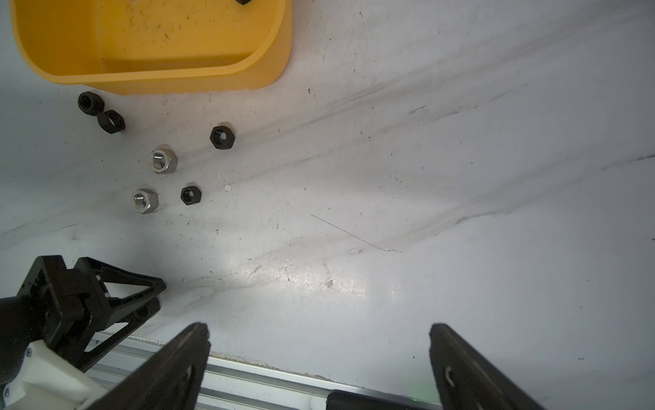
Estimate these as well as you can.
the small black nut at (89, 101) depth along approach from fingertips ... 8.7 in.
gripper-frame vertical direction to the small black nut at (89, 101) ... Up.
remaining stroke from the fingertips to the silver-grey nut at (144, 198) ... 6.9 in.
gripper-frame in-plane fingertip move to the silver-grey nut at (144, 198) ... Left 8.0 in and down 0.9 in.
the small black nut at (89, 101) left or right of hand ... Left.
